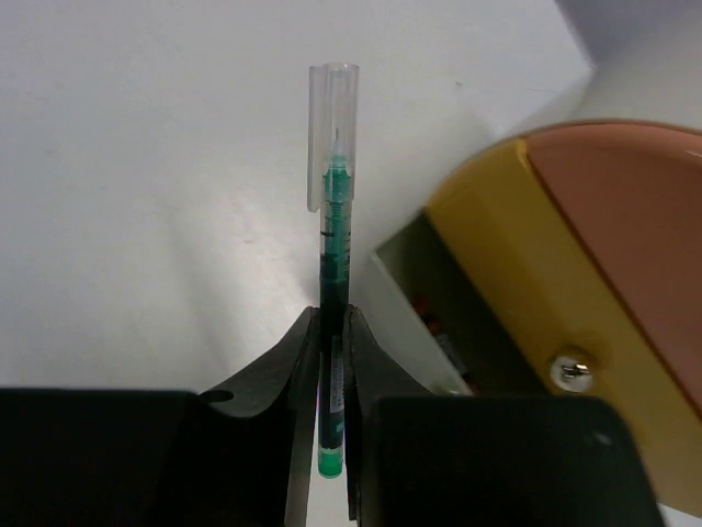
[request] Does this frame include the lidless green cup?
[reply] no
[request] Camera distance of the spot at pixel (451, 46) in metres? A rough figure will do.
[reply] 0.40 m, roughly.
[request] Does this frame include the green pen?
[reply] yes
